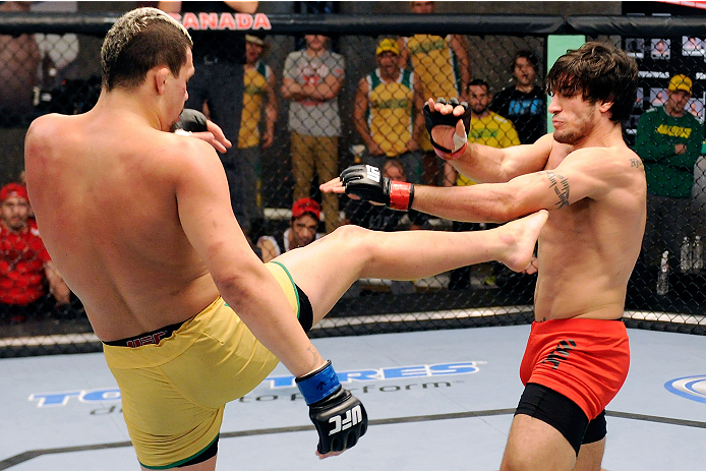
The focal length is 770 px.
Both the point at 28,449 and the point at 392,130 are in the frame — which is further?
the point at 392,130

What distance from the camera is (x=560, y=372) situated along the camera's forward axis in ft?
6.70

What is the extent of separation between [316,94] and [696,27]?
2.24 meters

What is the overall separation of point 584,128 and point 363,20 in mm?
2354

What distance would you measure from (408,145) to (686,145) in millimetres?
1737

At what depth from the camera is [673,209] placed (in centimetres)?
494

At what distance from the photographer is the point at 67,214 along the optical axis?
158 centimetres

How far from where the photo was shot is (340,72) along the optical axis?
4.95m

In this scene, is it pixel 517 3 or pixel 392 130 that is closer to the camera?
pixel 392 130

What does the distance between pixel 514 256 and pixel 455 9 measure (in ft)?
17.3

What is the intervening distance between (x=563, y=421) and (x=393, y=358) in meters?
2.19

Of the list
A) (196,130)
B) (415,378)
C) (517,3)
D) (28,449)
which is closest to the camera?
(196,130)

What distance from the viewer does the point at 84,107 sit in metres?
4.46

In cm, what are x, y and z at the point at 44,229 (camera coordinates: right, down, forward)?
(-66, -1, 163)

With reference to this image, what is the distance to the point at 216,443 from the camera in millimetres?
1964

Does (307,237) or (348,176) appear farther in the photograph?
(307,237)

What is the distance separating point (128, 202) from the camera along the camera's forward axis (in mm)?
1517

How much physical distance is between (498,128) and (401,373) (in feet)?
6.01

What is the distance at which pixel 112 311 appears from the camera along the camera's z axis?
1.65 meters

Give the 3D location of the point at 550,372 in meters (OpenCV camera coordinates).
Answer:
(0.53, 0.37, 2.05)

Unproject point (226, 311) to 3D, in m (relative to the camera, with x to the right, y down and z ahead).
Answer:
(-0.28, 0.17, 1.68)

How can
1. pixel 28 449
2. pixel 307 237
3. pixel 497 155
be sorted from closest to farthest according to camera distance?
pixel 497 155 < pixel 28 449 < pixel 307 237

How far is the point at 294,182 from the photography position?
5.13 m
